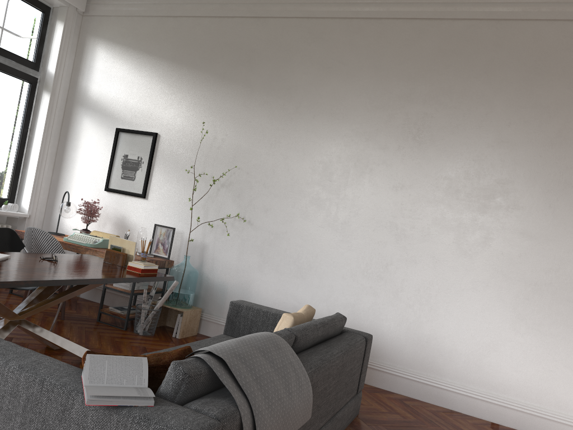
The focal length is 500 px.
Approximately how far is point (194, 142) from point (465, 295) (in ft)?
11.3

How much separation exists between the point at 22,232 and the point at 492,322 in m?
5.12

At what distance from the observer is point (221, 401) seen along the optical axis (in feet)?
6.23

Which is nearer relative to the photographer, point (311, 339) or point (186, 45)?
point (311, 339)

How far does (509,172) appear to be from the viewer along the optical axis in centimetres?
454

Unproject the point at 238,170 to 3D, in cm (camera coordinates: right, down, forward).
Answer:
(-54, -63, 561)

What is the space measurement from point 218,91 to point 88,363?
4.48 metres

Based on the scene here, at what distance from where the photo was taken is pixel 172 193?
5.92 metres

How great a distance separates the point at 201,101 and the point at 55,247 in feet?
7.61

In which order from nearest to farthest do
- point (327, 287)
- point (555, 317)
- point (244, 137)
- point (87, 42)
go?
point (555, 317) → point (327, 287) → point (244, 137) → point (87, 42)

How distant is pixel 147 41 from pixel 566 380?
19.2ft

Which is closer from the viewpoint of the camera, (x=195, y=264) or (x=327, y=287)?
(x=327, y=287)

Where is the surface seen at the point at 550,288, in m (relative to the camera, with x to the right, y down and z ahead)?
(2.31, 0.54, 4.34)

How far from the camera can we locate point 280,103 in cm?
547

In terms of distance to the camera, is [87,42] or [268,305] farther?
[87,42]

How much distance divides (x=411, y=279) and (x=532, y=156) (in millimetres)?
1559

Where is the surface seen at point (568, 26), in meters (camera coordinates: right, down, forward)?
(2.53, -1.78, 4.45)

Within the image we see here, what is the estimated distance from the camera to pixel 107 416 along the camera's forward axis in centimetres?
170

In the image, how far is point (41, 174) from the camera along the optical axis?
6498 millimetres

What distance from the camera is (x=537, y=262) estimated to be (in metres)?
4.40

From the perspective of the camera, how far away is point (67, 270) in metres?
3.62

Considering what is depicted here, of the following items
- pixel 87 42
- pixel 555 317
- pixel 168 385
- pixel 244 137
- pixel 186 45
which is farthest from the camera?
pixel 87 42

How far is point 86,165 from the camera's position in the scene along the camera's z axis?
6466 millimetres
